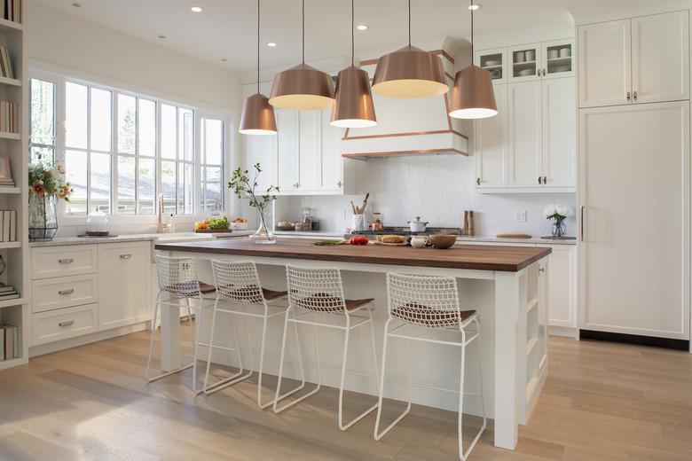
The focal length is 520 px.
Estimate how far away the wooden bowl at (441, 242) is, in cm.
328.9
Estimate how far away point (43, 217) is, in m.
4.234
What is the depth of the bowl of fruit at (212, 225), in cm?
585.5
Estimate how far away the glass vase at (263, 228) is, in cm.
399.8
